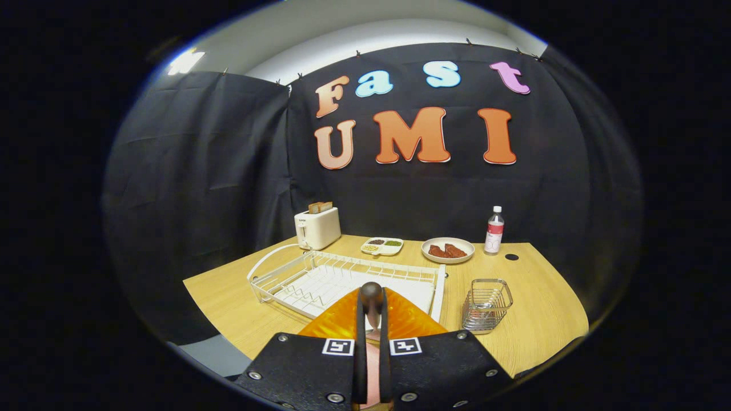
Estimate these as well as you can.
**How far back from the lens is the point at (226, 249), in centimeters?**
79.3 cm

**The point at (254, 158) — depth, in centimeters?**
89.0 cm

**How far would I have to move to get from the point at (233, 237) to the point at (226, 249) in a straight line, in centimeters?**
9.2 cm

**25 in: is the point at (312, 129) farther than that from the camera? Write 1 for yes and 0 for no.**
1

